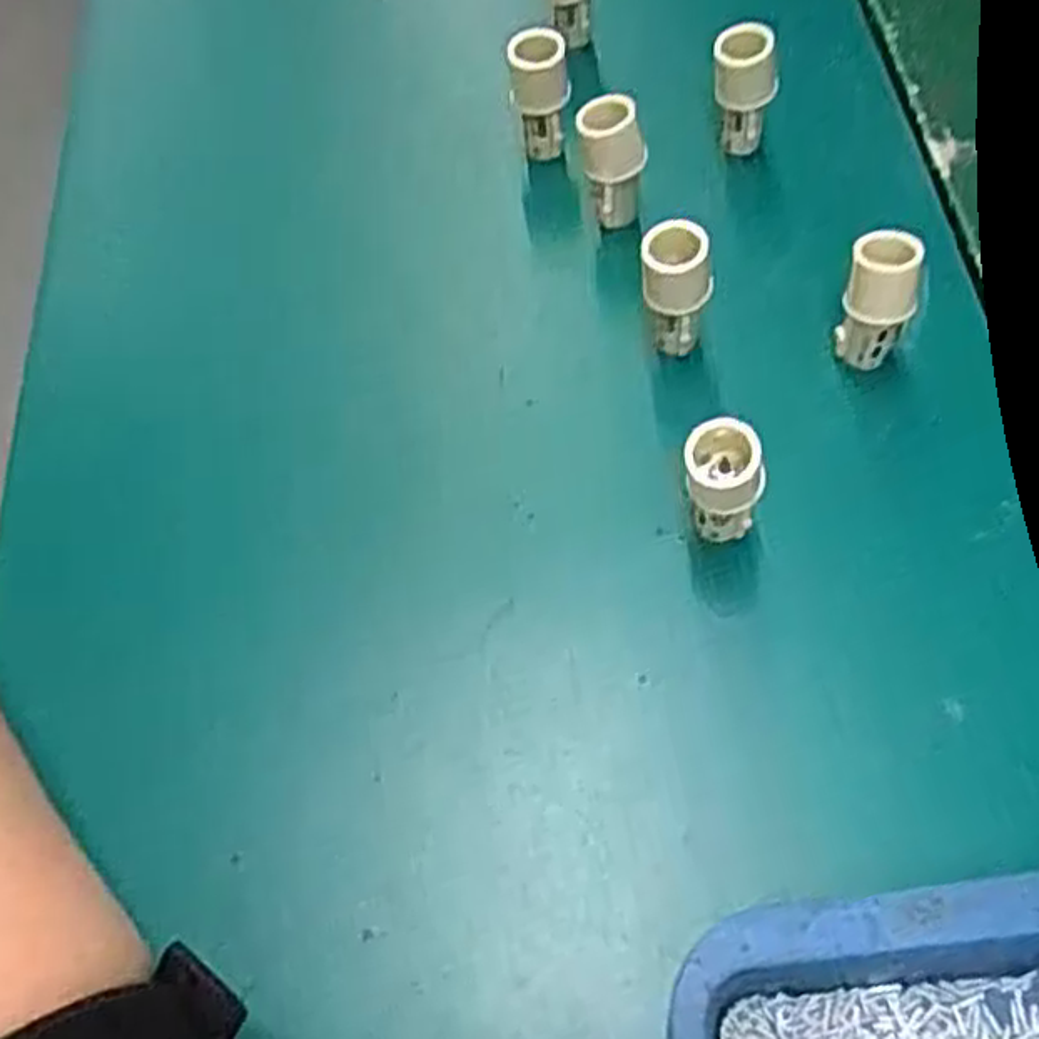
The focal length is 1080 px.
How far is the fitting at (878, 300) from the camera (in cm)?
31.0
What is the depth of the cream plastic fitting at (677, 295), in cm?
31.7
